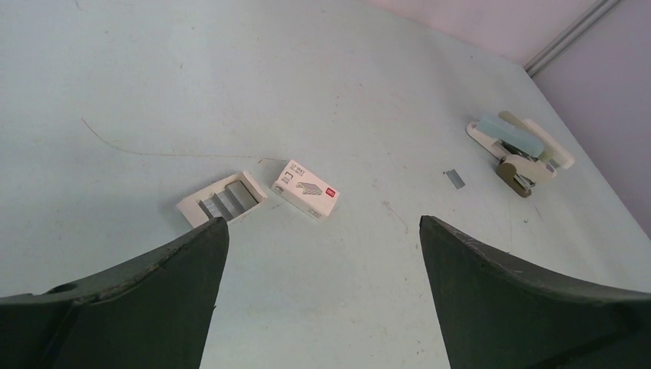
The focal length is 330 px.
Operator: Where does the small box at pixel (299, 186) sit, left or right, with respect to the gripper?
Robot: The small box at pixel (299, 186) is positioned to the gripper's left.
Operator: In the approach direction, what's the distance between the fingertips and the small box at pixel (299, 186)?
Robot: The forward offset of the small box at pixel (299, 186) from the gripper's fingertips along the approach axis is 3.9in.
